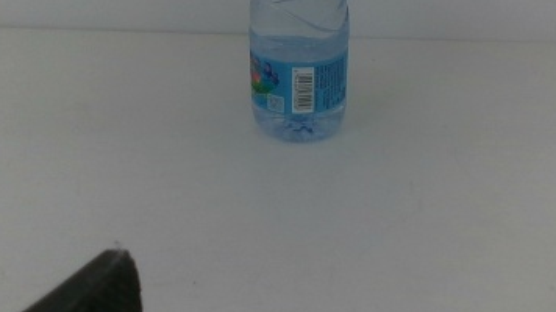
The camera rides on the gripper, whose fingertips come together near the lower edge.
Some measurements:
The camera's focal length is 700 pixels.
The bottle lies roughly 0.335 metres from the fingertips.
